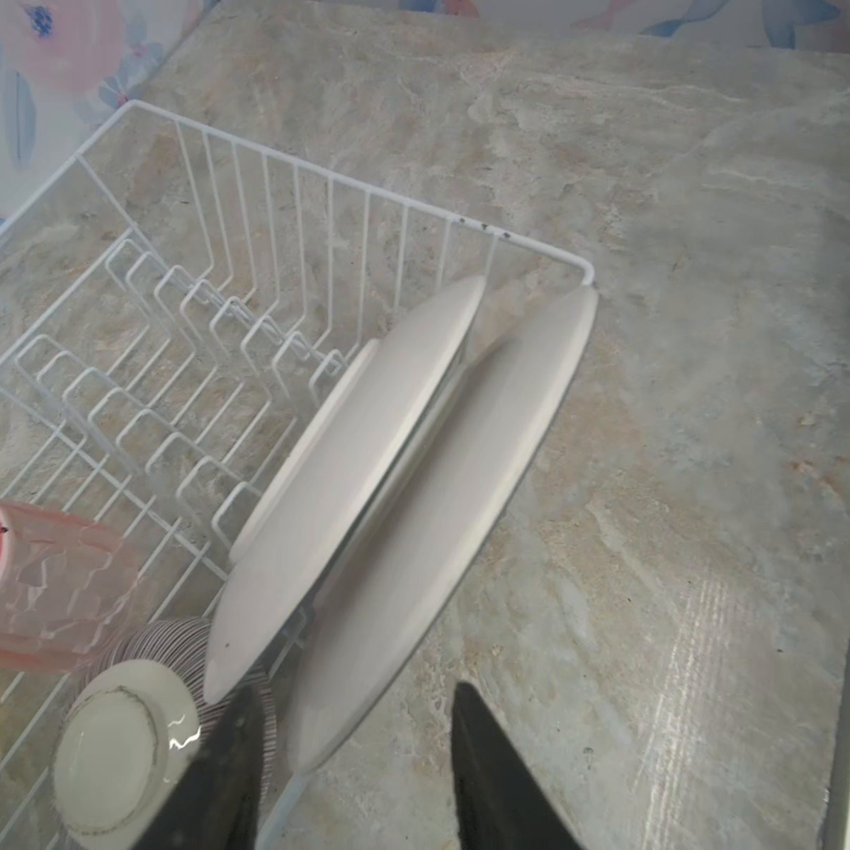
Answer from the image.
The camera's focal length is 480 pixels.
Reading the camera's view from left to right, is the gripper reached after the pink tumbler? yes
Would a gripper nudging the pink tumbler straight to the image's vertical midline push it left or right? right
